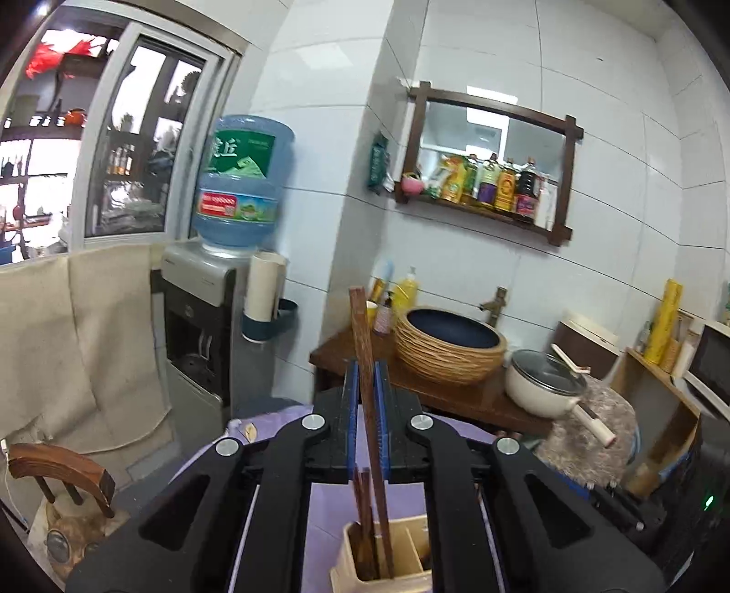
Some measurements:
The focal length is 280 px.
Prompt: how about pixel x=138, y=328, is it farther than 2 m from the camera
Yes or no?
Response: No

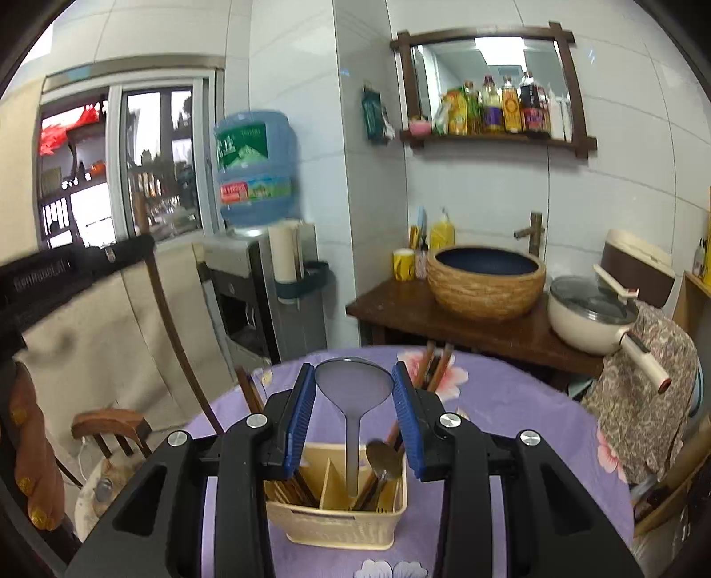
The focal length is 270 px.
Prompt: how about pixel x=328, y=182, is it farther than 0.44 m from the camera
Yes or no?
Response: Yes

